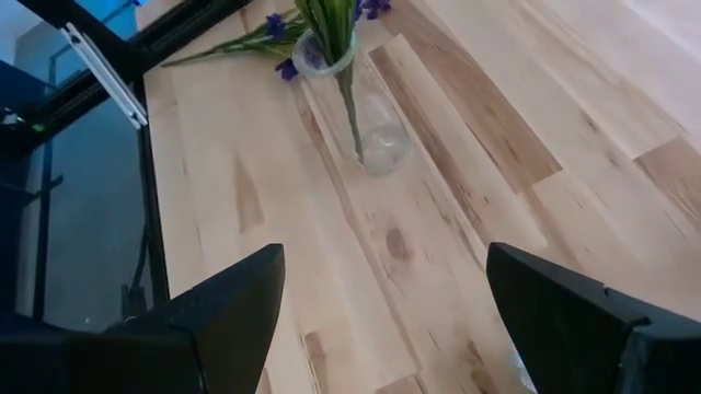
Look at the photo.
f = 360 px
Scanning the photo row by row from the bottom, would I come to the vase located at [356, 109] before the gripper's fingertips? no
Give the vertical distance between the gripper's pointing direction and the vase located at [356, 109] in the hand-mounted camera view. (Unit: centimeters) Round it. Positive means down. -2
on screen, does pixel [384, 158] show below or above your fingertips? above
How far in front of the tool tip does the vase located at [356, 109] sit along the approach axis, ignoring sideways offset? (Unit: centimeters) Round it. 20
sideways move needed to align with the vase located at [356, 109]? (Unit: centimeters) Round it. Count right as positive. -1
